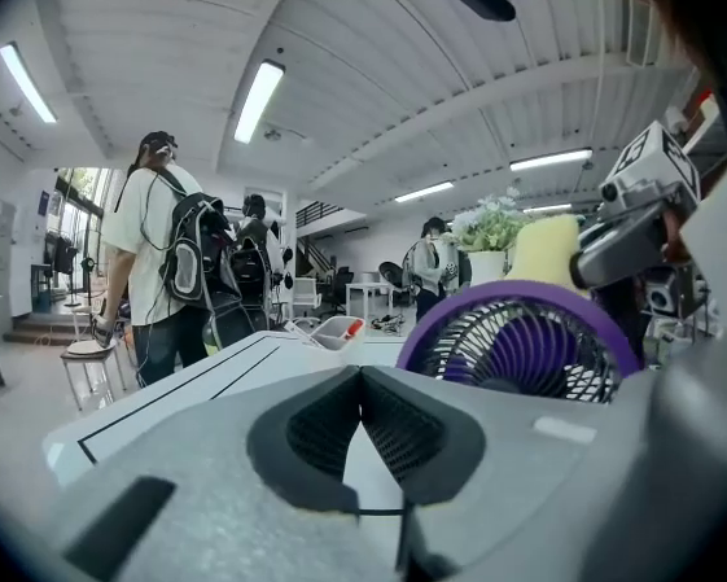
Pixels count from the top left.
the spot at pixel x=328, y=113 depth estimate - 175 cm
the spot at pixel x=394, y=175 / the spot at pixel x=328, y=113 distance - 187 cm
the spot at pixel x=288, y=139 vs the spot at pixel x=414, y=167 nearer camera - The spot at pixel x=288, y=139
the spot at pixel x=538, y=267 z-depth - 11 cm
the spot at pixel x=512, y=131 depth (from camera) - 172 cm
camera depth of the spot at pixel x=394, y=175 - 332 cm
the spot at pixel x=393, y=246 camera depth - 481 cm
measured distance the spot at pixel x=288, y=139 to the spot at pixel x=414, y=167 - 214 cm
